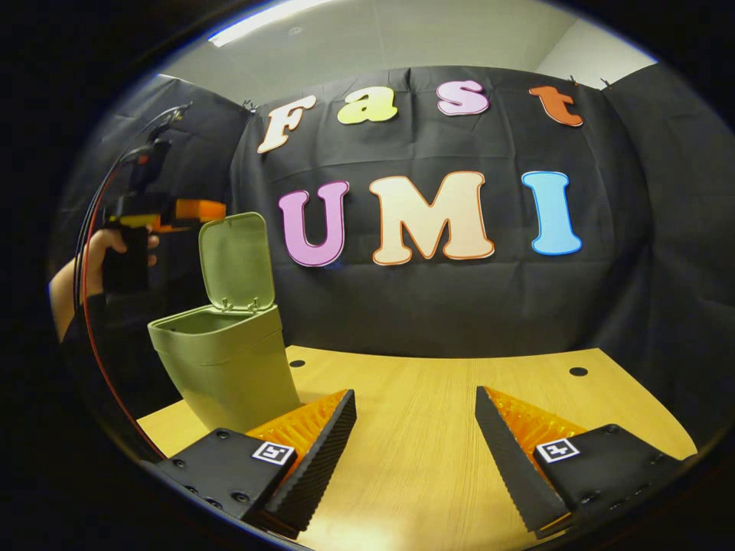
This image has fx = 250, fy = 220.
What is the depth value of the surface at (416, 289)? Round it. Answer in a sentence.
In this image, the depth of the surface at (416, 289) is roughly 0.75 m.
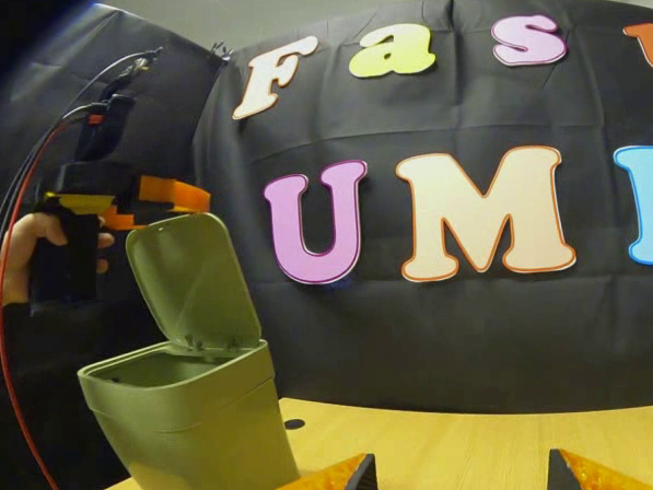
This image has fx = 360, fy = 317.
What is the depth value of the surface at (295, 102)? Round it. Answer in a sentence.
In this image, the depth of the surface at (295, 102) is roughly 0.98 m.
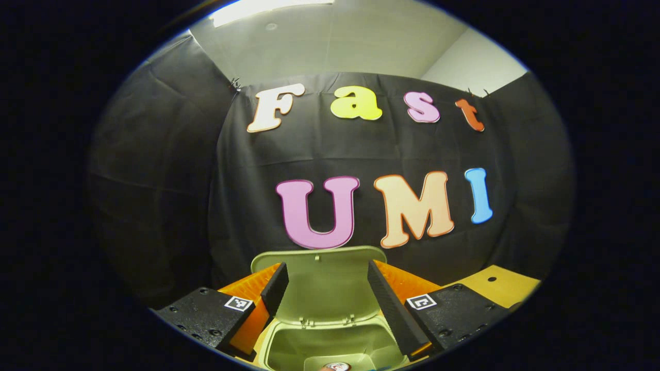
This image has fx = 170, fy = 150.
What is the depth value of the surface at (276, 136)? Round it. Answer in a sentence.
In this image, the depth of the surface at (276, 136) is roughly 0.61 m.
